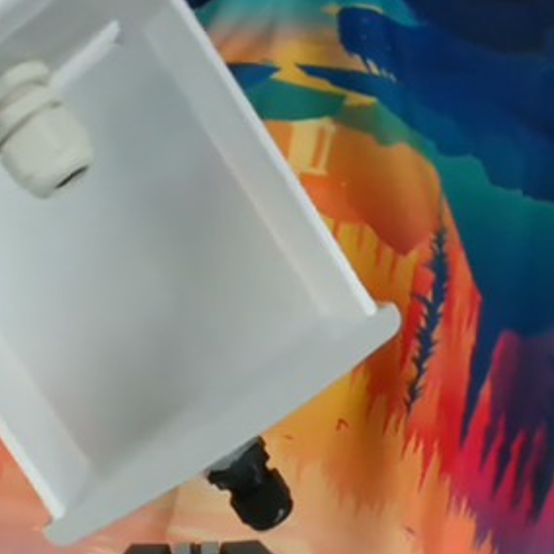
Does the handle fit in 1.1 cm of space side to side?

No.

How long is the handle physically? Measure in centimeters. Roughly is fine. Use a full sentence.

At its longest, the handle measures roughly 4 cm.

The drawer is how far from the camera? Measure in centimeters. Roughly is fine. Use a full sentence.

The z-distance from the camera to the drawer is 43 cm.

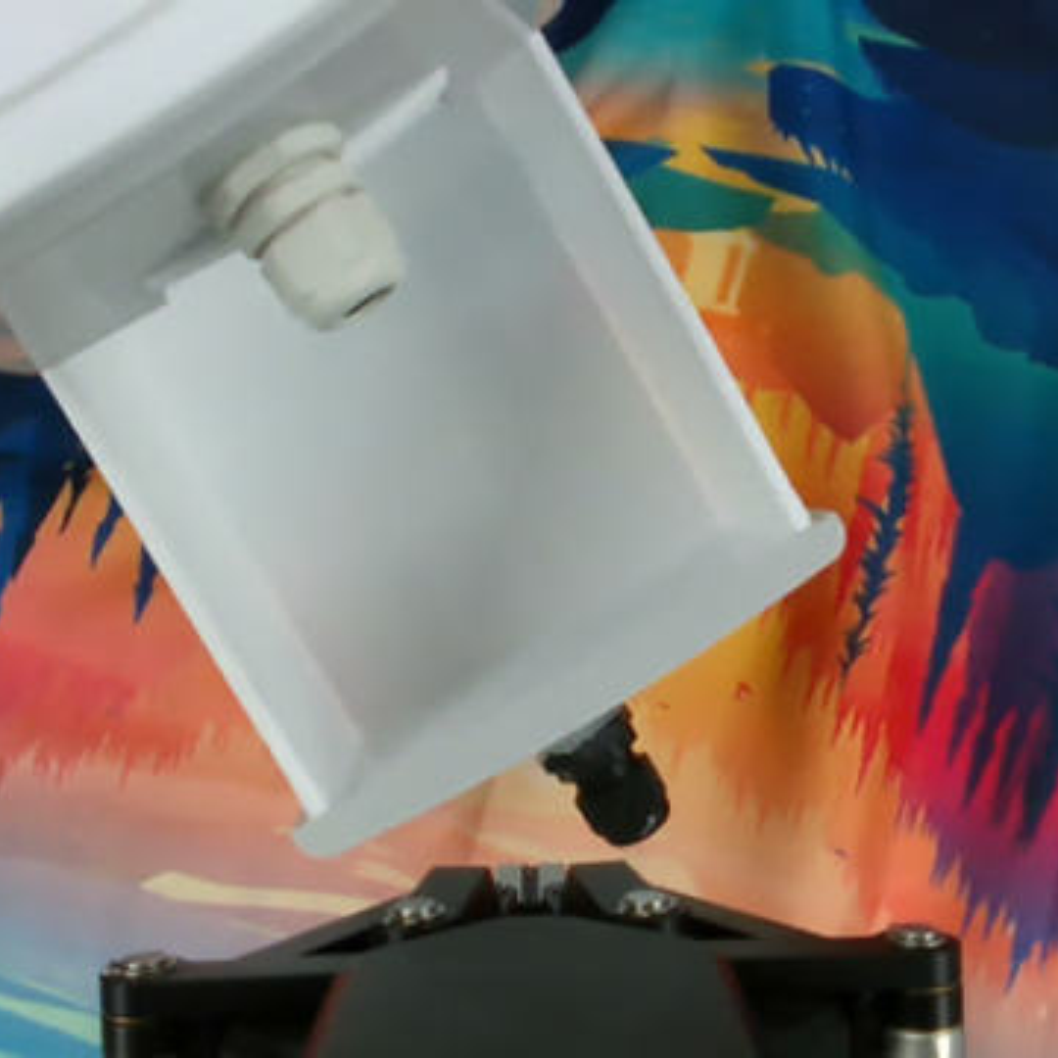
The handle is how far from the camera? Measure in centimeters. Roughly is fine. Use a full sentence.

The z-distance from the camera to the handle is 37 cm.

